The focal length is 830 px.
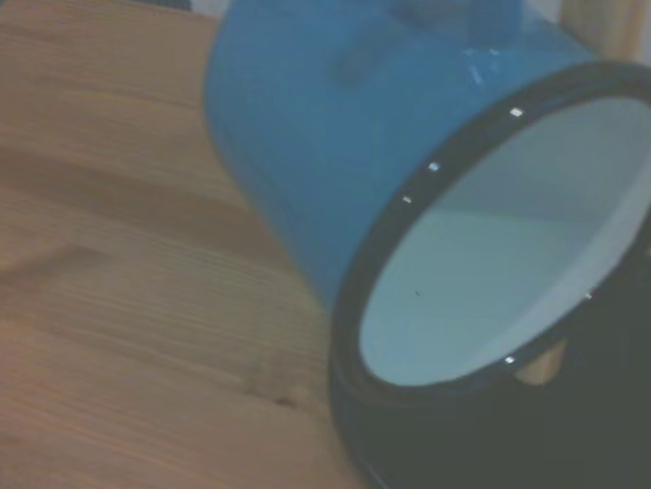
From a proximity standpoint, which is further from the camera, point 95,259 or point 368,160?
point 95,259

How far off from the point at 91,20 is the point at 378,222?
410 mm

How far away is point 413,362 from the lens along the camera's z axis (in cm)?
19.0

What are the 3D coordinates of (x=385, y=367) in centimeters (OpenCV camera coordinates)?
(1.3, 2.7, 18.1)

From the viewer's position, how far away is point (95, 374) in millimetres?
344

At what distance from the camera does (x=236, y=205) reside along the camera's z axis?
400 mm

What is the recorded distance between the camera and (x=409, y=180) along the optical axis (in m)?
0.144

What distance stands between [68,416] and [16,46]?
258 mm

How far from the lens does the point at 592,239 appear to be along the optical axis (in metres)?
0.200

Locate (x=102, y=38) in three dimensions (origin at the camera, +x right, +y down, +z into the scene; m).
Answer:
(-0.130, -0.120, 0.493)

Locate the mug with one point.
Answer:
(435, 197)

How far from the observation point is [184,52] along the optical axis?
480 mm

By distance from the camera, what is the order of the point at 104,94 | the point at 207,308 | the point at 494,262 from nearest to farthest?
the point at 494,262
the point at 207,308
the point at 104,94

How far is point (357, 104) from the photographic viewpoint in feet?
0.514

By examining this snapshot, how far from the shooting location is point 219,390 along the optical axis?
1.100ft

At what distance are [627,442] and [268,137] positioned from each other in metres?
0.193

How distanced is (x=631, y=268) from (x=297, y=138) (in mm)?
91

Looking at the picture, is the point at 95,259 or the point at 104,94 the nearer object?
the point at 95,259
